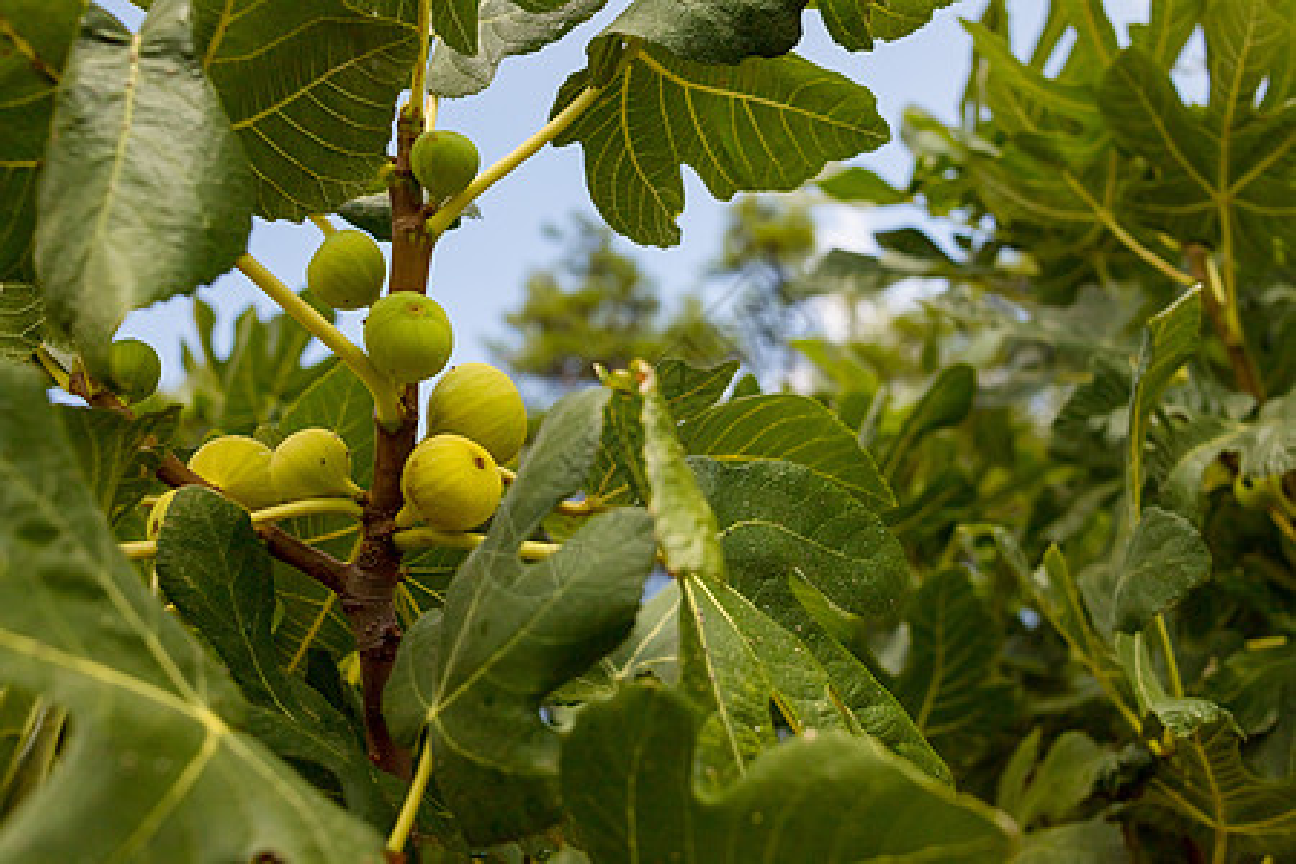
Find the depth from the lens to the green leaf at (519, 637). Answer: 58.0 centimeters.
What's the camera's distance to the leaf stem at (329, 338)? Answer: 66.7 centimeters.
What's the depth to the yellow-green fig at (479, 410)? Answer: 68.8 centimeters.
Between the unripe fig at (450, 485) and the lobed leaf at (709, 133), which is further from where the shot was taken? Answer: The lobed leaf.
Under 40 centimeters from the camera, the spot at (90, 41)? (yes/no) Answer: No.
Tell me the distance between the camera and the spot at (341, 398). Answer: 89.1 centimeters.
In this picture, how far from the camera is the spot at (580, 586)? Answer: 57.4 centimeters.
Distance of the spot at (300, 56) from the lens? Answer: 65.9 centimeters.
